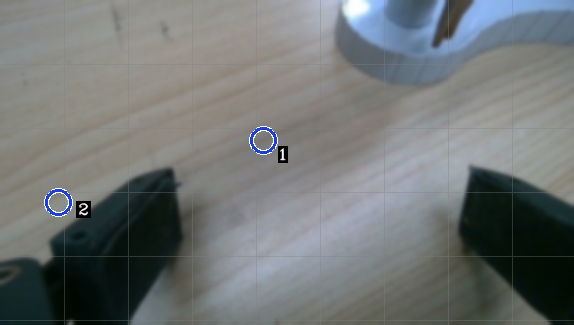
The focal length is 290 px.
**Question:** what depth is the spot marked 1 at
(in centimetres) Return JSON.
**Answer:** {"estimate_cm": 11.3}

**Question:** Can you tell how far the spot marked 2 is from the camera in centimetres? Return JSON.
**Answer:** {"estimate_cm": 10.3}

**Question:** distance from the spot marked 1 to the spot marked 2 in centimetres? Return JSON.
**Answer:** {"estimate_cm": 7.6}

